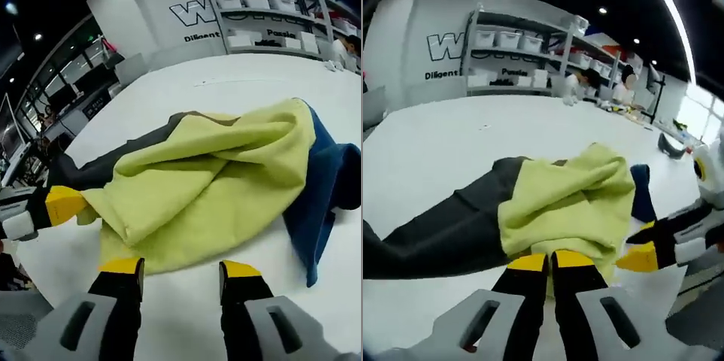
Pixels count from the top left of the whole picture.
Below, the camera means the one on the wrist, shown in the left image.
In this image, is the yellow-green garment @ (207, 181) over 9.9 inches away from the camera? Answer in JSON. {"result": false}
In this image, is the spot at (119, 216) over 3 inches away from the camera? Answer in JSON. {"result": true}
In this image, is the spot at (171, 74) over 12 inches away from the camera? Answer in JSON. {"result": true}
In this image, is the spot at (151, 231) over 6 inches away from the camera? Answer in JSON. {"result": false}
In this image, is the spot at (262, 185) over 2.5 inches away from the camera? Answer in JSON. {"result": true}
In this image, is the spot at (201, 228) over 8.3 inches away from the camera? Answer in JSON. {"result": false}
